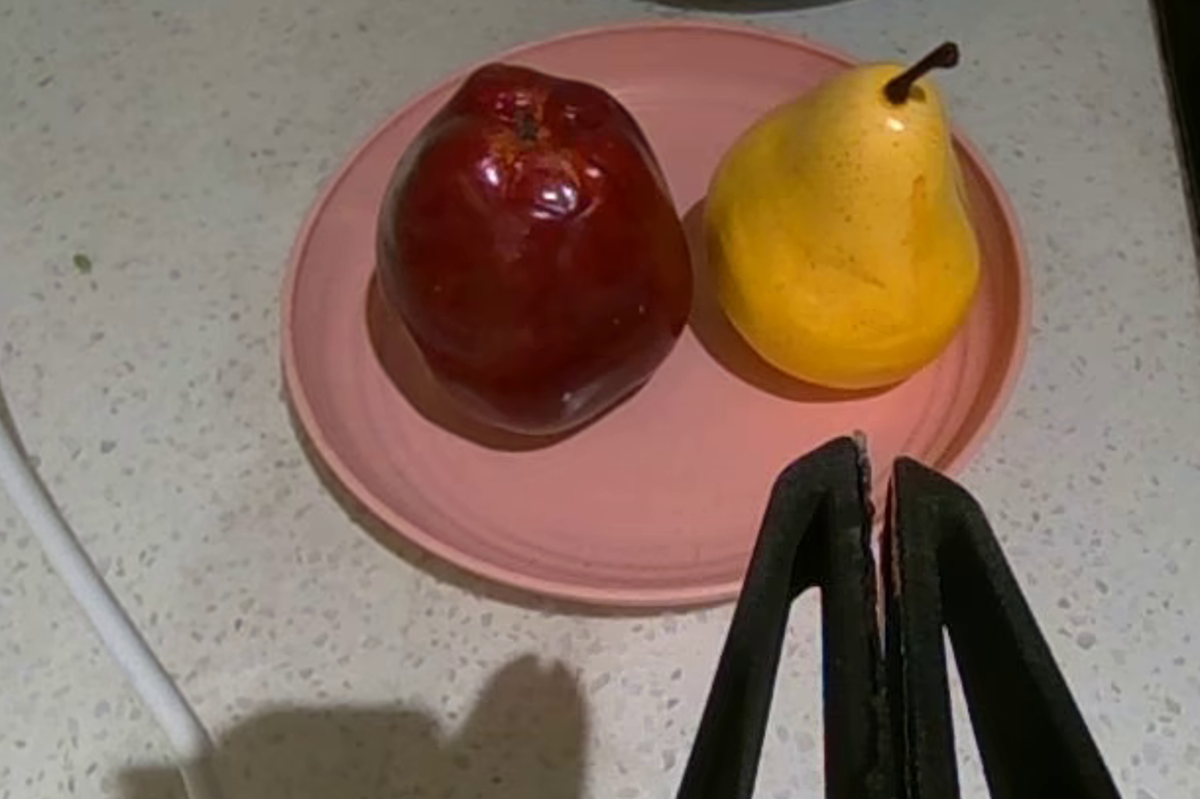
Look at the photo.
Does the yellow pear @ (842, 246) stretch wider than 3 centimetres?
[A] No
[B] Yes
B
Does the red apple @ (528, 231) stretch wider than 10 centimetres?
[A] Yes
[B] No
B
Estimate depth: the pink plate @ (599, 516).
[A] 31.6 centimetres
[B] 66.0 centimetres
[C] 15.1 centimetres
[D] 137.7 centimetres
A
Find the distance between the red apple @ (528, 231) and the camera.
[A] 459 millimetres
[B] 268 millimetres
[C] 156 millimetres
B
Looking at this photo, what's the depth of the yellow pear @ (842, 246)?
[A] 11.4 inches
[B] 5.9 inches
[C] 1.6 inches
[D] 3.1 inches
A
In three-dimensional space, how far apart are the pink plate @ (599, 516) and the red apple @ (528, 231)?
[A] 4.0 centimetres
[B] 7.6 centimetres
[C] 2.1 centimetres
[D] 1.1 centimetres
B
